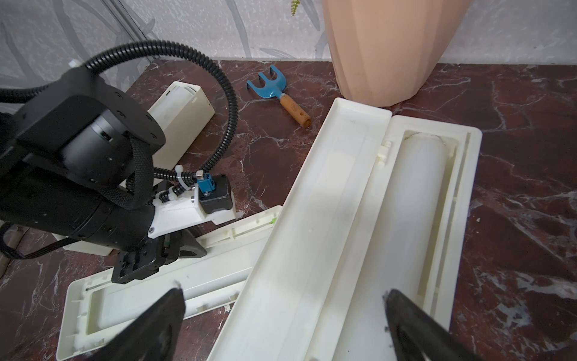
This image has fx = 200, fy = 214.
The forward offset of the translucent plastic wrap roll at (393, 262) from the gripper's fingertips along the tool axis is 83 millimetres.
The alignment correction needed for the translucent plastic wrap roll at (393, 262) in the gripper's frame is 109 millimetres right and 67 millimetres down.
